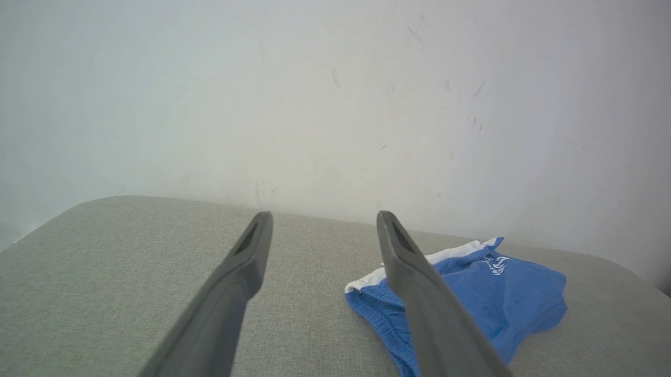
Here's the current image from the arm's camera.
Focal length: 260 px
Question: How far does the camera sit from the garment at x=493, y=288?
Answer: 0.300 metres

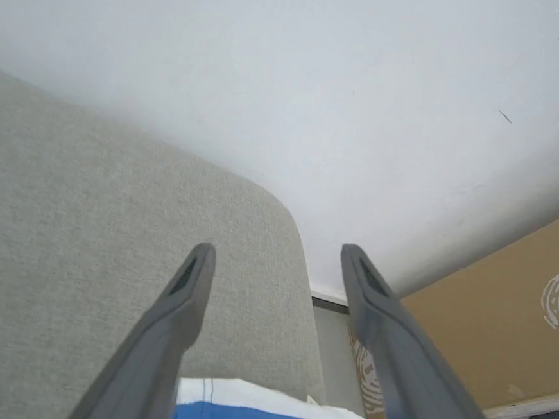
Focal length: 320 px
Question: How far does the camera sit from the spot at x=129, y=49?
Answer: 0.346 metres

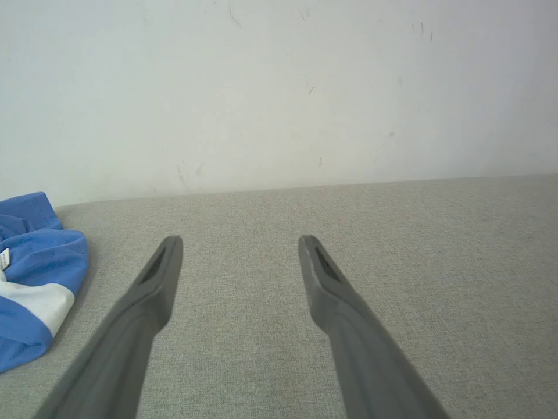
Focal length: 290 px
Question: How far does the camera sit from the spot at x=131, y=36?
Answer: 0.406 metres

